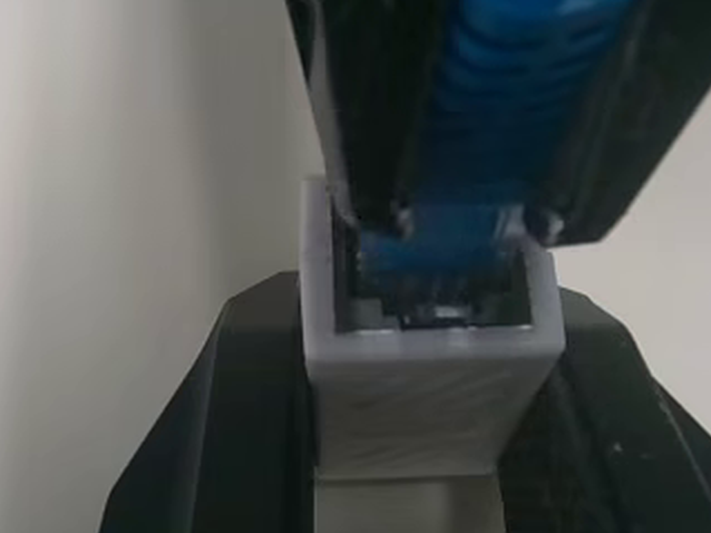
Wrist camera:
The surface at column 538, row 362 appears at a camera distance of 0.073 m.
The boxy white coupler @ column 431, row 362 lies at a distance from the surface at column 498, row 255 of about 0.010 m.
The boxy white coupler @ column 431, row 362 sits 0.072 m from the camera.
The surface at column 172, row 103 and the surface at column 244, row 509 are 0.066 m apart.
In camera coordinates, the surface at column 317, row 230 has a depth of 0.076 m.
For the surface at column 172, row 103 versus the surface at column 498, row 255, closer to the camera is the surface at column 498, row 255.
